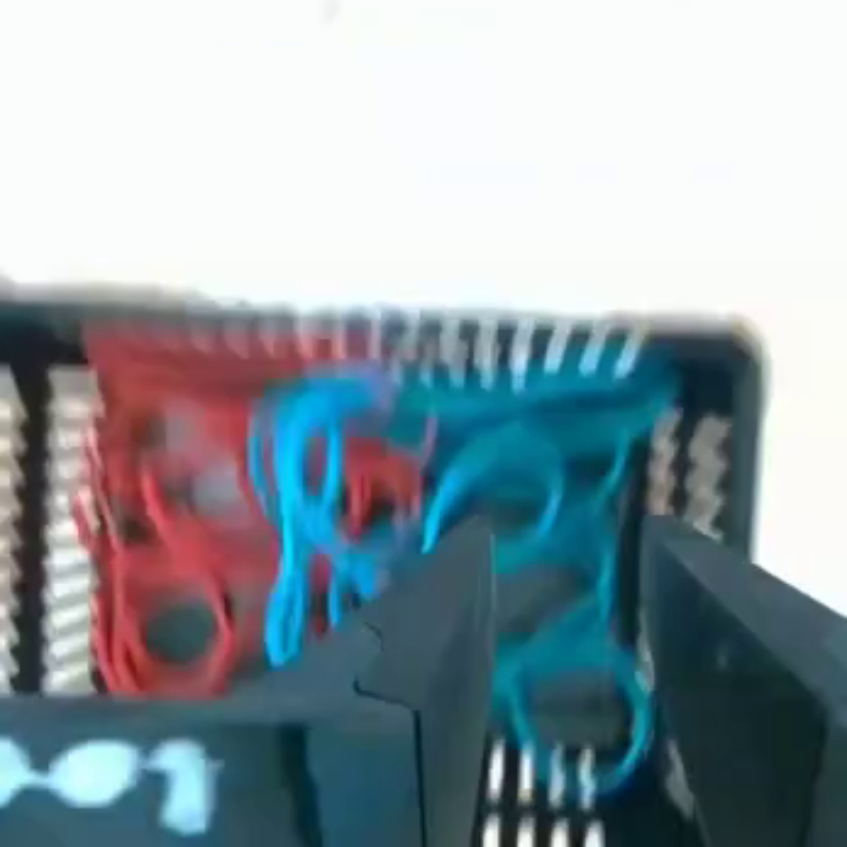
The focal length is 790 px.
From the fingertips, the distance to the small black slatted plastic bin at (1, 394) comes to 12 cm.
